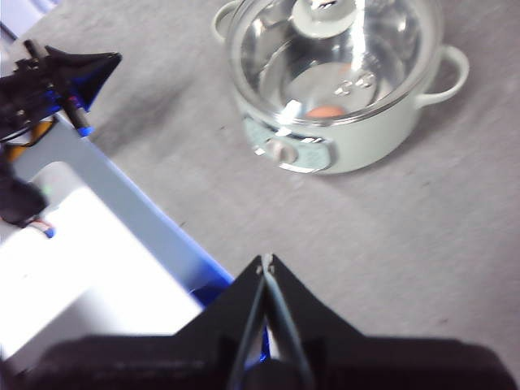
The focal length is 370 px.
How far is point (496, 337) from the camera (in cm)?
39.7
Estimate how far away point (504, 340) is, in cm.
39.4
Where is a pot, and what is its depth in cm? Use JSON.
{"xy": [366, 149], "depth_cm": 42.7}
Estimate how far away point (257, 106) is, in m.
0.405
